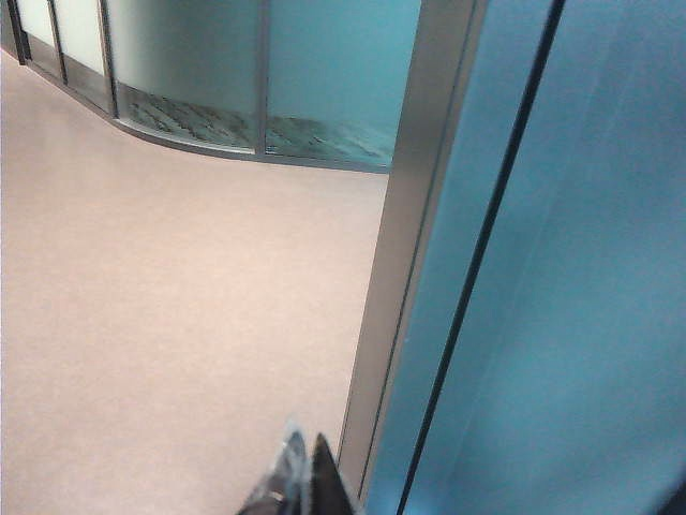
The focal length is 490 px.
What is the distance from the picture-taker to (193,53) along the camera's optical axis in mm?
2149

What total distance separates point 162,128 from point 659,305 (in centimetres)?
245.3

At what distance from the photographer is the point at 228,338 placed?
4.324ft

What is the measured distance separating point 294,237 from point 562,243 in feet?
5.341

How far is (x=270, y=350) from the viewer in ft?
4.266

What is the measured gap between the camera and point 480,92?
0.177 m

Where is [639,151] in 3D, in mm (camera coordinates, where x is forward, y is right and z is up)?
(205, 121, 45)

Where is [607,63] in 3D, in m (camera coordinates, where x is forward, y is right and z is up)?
(0.181, 0.094, 0.072)

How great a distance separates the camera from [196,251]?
164.8 cm

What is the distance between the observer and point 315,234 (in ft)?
6.121

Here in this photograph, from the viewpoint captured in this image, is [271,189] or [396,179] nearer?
[396,179]

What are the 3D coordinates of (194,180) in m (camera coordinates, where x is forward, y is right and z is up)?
(2.116, -0.684, 0.339)

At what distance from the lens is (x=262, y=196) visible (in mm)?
2075

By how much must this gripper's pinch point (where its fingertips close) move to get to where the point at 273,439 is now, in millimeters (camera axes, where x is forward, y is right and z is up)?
(979, -163, -359)

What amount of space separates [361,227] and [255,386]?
36.52 inches

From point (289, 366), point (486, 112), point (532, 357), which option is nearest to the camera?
point (486, 112)

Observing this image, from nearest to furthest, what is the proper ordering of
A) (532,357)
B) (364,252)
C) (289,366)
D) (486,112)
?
1. (486,112)
2. (532,357)
3. (289,366)
4. (364,252)

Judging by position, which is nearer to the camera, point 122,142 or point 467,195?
point 467,195

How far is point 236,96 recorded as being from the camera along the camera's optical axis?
2.256m

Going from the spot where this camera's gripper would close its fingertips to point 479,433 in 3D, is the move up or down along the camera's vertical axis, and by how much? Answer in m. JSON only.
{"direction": "down", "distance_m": 0.065}

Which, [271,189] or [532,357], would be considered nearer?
[532,357]

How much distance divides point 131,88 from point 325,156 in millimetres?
967

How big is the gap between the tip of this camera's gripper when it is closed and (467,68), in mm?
143

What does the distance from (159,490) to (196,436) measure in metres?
0.135

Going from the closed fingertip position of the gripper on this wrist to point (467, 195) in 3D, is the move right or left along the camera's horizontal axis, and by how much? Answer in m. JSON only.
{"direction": "right", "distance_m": 0.057}

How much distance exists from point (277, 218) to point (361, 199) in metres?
0.443

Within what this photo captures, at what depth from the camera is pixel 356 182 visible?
2.342 m
